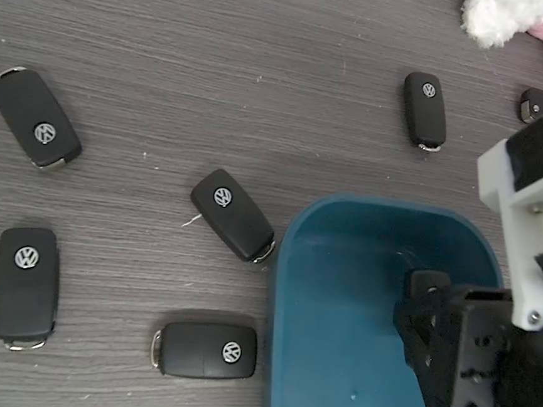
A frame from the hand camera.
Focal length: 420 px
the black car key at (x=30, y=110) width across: 3 centimetres
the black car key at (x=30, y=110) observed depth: 28 centimetres
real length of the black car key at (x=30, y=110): 7 centimetres
